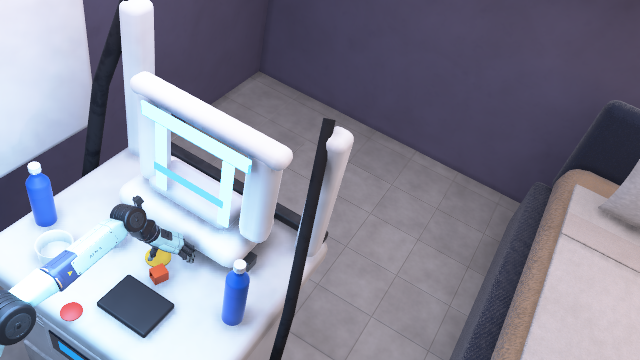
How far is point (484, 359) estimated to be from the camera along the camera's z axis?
89.05 inches

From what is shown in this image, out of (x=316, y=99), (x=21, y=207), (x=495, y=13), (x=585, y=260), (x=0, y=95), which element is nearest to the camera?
(x=0, y=95)

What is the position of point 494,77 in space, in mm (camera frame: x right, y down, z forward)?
(1067, -626, 3327)

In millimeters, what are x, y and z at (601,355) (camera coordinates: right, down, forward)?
(1046, 652, 2023)

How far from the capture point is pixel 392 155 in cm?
382.6

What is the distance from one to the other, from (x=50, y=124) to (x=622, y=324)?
232.3 centimetres

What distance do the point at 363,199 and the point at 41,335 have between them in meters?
2.084

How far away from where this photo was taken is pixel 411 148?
3924 mm

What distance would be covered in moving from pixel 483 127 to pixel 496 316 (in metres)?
1.492

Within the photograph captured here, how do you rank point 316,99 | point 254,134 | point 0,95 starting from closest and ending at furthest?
point 254,134, point 0,95, point 316,99

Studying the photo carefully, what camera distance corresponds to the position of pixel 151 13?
5.491 ft

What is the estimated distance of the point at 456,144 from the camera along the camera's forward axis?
3.719 metres

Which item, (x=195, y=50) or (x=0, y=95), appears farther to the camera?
(x=195, y=50)

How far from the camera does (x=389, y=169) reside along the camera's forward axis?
371.2 centimetres

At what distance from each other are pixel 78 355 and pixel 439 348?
1791 millimetres

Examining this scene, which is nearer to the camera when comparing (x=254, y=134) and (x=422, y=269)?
(x=254, y=134)

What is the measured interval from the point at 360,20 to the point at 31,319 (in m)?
2.845

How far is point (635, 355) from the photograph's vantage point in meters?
2.052

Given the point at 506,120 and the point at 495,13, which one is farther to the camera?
the point at 506,120

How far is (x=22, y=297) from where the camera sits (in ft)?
4.113

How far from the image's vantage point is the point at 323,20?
3.714 meters

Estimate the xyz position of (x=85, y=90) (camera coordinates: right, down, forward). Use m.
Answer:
(-0.894, -0.341, 2.076)

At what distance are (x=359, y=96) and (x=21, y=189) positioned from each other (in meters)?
2.242
